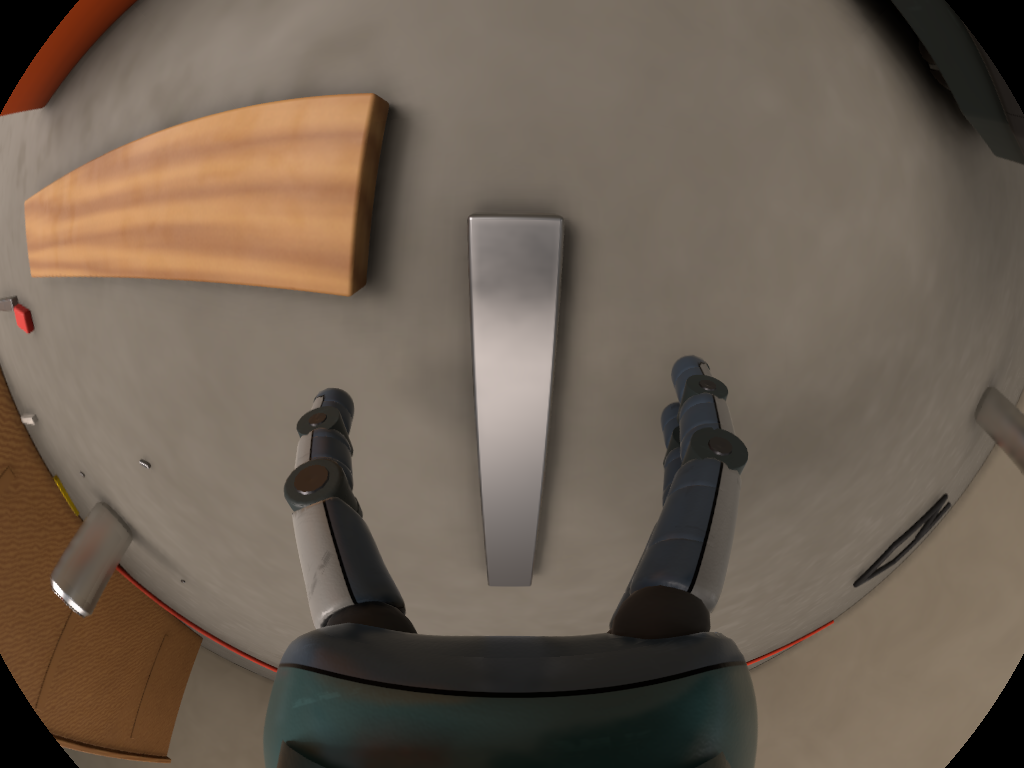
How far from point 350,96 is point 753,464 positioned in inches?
11.88

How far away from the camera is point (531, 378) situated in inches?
5.80

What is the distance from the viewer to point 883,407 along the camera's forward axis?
0.594 feet

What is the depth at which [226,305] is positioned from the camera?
0.140m

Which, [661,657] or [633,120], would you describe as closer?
[661,657]

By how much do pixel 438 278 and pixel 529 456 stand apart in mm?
95

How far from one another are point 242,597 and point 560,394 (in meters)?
0.618

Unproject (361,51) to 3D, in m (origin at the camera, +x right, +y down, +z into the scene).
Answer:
(-0.060, -0.134, 0.085)

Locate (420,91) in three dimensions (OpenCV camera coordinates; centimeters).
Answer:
(-3.5, -11.3, 9.8)

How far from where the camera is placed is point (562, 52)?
0.090 m

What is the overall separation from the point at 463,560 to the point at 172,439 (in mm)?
271

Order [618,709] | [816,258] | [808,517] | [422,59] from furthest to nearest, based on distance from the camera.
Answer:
[808,517], [816,258], [422,59], [618,709]

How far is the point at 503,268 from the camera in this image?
12.3 centimetres

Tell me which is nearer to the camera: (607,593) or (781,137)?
(781,137)

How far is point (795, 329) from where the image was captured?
149 mm

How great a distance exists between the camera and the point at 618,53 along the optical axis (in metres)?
0.088

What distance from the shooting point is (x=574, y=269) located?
0.452 feet

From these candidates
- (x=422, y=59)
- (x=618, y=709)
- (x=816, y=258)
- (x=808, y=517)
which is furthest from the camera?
(x=808, y=517)

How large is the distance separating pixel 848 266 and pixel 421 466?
0.282 metres

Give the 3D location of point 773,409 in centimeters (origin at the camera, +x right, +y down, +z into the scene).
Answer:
(16.5, 1.6, 17.7)

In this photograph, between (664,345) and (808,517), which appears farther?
(808,517)

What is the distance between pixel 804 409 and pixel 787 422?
0.016 m

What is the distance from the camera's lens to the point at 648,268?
13.7 cm
